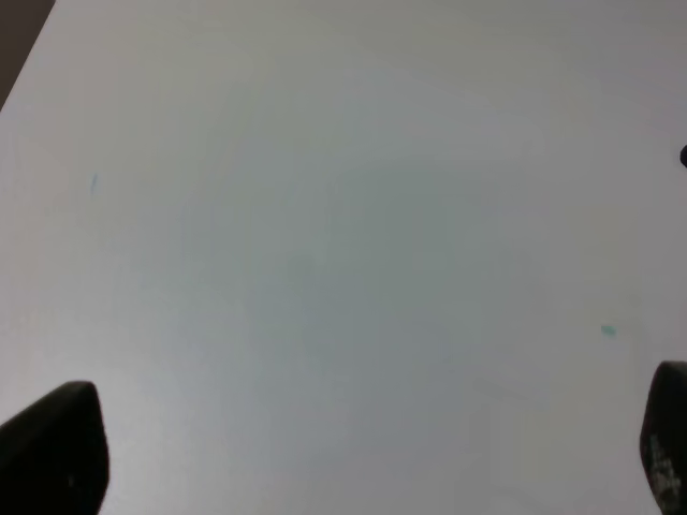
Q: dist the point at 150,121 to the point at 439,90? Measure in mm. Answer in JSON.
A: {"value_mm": 213}
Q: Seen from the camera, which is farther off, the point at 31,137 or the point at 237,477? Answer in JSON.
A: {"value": "point at 31,137"}
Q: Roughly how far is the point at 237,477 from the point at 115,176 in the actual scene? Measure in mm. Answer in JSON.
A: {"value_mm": 211}
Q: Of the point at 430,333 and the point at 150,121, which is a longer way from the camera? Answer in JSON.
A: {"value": "point at 150,121"}
